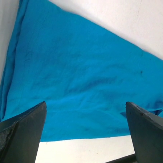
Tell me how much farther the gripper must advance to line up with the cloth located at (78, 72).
7.1 cm forward.
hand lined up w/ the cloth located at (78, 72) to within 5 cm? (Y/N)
Y
